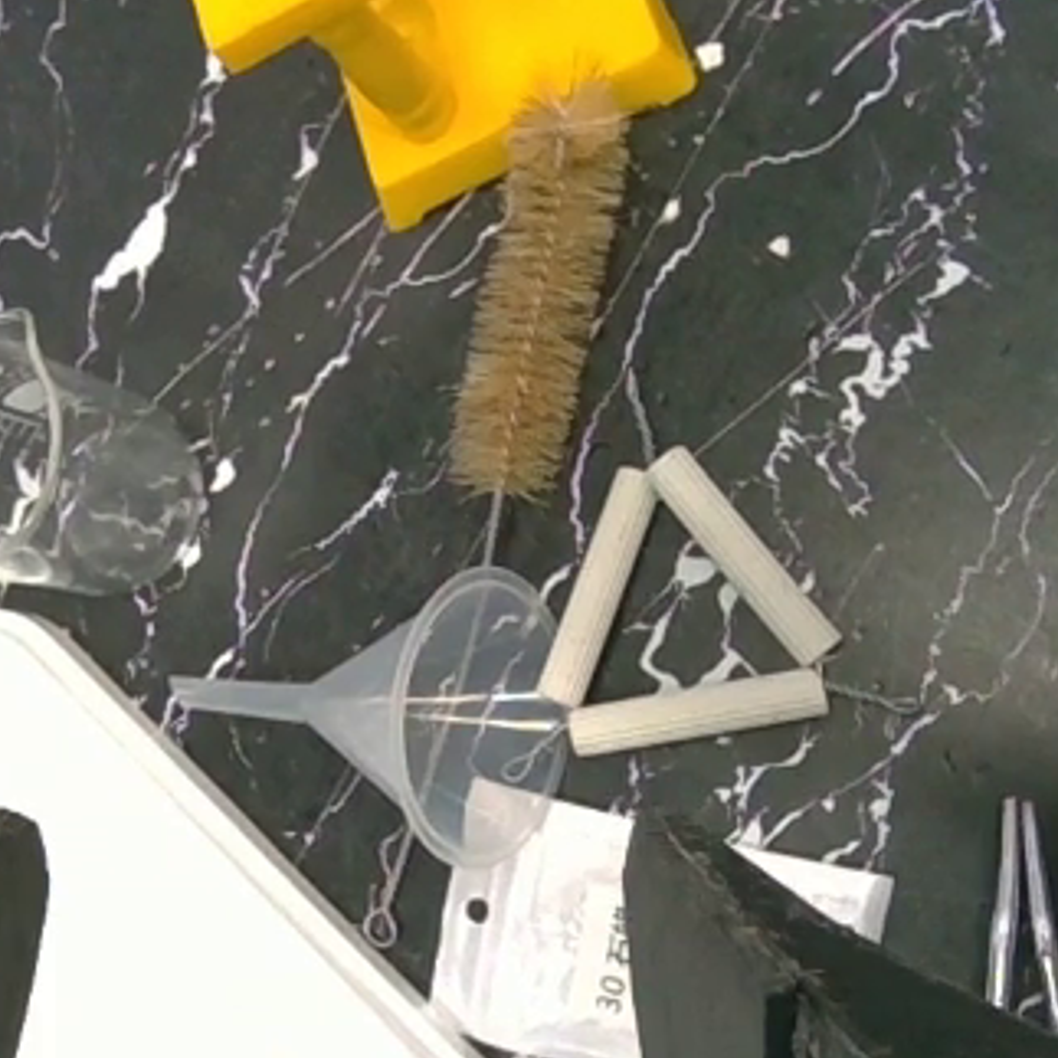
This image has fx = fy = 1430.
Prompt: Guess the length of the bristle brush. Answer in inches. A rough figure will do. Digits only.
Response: 4

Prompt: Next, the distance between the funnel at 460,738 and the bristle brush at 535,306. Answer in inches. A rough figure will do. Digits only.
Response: 4

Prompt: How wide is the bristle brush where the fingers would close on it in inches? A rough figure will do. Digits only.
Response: 1

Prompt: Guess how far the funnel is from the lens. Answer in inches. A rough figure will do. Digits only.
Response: 13

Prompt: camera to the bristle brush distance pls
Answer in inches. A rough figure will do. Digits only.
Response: 12

